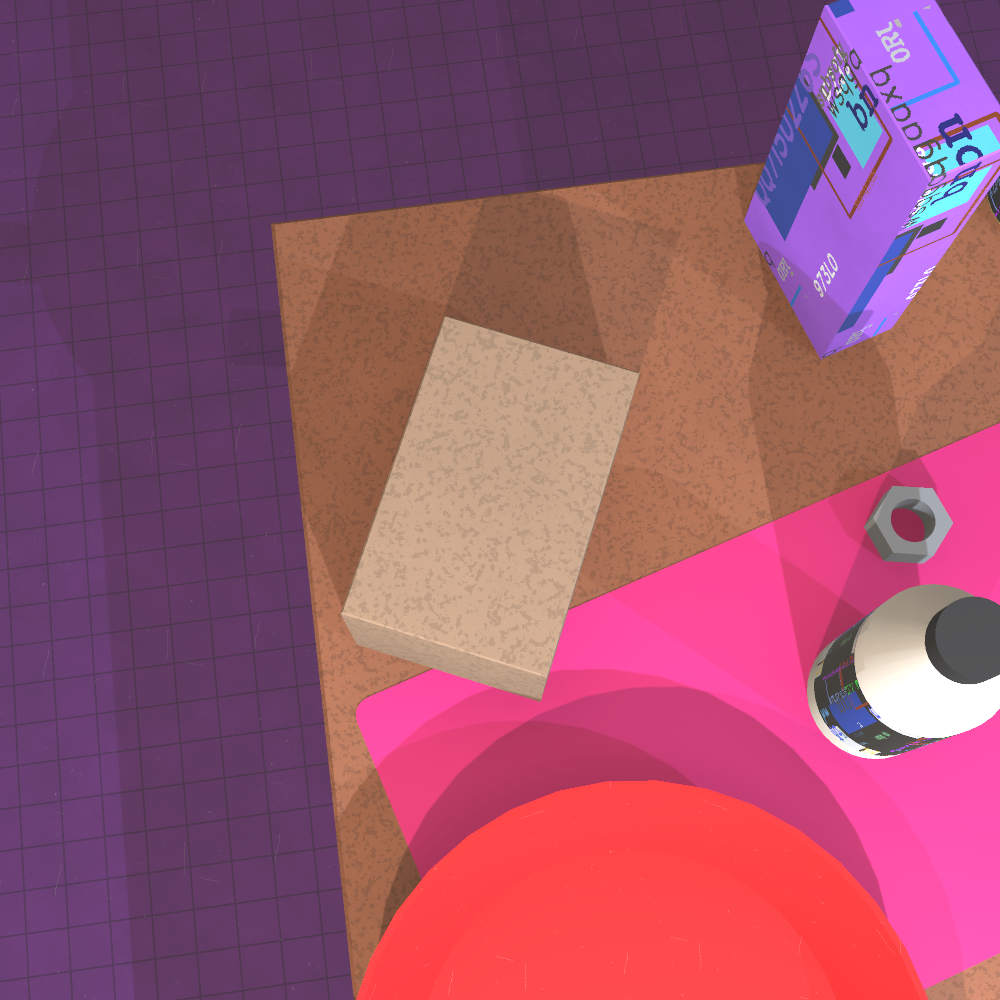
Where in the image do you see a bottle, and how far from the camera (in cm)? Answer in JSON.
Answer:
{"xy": [909, 673], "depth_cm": 53.5}

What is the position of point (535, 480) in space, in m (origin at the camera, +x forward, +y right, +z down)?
(0.601, 0.015, -0.008)

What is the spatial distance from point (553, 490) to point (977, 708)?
7.40 inches

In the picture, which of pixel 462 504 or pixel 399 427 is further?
pixel 399 427

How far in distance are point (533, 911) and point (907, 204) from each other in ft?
1.10

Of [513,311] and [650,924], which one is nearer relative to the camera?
[650,924]

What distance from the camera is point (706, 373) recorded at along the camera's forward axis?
0.70 metres

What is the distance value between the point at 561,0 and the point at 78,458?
2.460ft

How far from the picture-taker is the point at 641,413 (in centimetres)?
69.0

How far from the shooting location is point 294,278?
708 millimetres

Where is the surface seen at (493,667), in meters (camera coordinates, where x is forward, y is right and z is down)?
(0.597, -0.003, 0.070)

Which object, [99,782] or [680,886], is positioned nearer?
[680,886]

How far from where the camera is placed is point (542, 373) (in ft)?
2.01

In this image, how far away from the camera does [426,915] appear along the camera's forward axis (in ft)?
1.95

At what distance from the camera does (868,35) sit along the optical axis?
53.9 centimetres

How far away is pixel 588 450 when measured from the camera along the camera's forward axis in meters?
0.60

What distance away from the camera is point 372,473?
0.68 metres

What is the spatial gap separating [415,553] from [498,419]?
0.07m
